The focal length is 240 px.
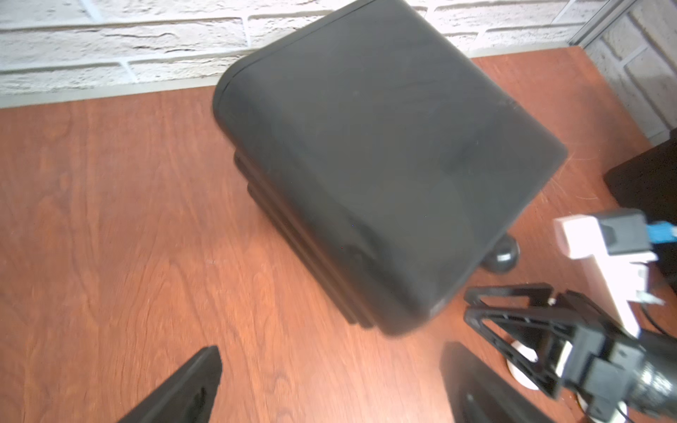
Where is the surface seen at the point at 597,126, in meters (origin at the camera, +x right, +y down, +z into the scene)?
(0.497, -0.159, 0.446)

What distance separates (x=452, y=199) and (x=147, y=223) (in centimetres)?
34.4

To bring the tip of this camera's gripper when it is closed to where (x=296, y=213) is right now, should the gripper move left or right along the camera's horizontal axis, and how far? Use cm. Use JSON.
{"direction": "left", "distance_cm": 2.5}

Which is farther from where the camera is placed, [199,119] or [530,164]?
[199,119]

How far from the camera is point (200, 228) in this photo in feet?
0.999

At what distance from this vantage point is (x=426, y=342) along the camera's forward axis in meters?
0.295

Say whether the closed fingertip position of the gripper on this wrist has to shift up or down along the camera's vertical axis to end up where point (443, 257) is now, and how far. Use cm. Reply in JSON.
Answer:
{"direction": "up", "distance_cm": 2.9}

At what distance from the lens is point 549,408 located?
0.943 feet

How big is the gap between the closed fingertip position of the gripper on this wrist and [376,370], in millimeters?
226

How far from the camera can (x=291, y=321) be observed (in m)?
0.284

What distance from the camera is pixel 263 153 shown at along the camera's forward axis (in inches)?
6.20

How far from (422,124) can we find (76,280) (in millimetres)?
394

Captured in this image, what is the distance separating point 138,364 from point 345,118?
12.50 inches

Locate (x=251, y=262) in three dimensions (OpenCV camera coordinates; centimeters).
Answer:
(-10.4, 5.5, 29.9)

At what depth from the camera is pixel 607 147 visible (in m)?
0.433

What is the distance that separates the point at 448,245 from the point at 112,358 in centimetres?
34.9

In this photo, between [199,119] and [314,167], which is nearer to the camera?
[314,167]

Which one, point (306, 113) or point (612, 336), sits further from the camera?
point (612, 336)

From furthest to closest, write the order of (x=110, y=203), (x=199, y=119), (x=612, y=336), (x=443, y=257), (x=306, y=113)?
(x=199, y=119), (x=110, y=203), (x=612, y=336), (x=306, y=113), (x=443, y=257)

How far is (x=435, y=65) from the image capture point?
181mm

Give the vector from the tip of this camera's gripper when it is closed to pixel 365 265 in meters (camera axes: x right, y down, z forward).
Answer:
(0.019, -0.023, 0.046)

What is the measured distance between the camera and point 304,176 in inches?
5.84

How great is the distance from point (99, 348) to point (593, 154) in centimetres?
77.4

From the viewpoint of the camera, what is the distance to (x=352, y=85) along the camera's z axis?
166 mm

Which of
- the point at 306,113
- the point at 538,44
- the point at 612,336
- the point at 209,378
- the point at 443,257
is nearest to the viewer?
the point at 209,378

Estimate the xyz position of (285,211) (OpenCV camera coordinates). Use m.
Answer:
(-0.035, -0.003, 0.170)

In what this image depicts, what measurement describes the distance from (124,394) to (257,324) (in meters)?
0.142
